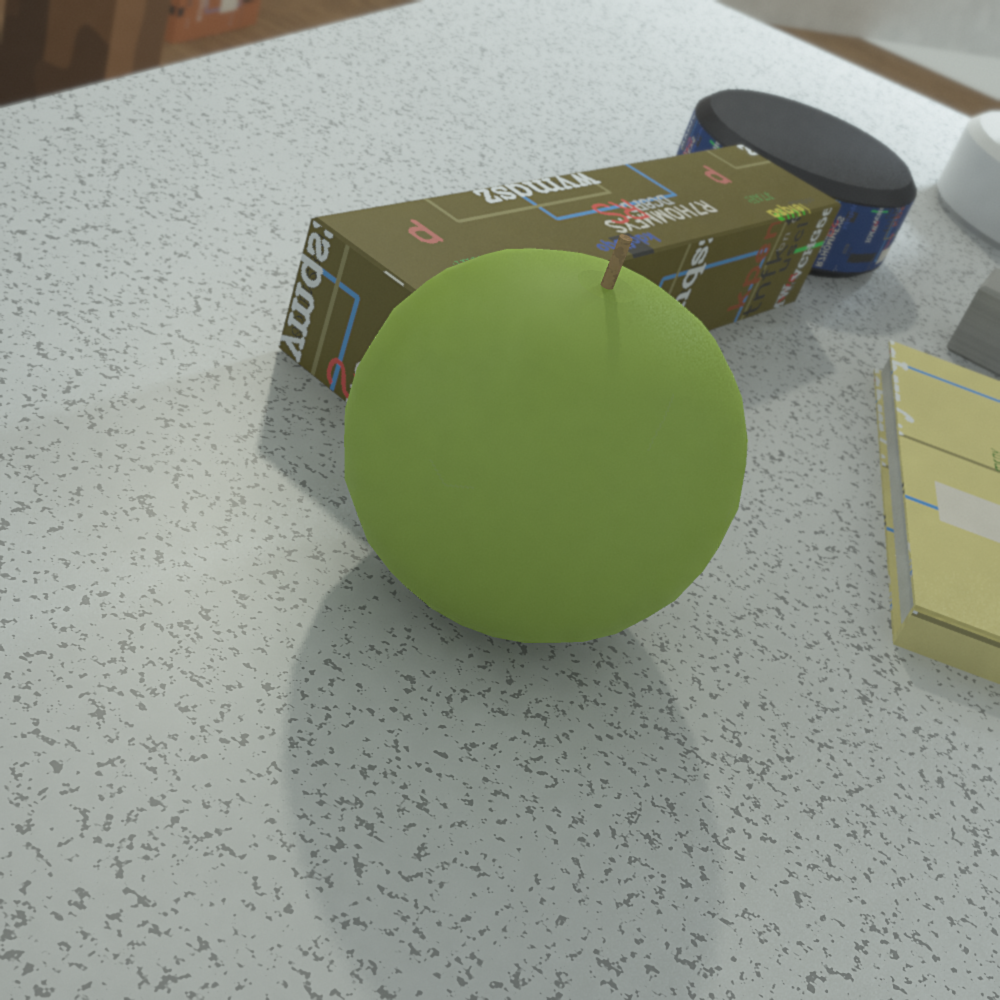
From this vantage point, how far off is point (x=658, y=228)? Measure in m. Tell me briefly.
0.395 m, roughly.
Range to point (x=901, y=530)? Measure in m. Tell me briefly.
The depth is 0.370 m.
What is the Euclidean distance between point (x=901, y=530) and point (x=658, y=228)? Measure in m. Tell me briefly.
Somewhere around 0.105 m.
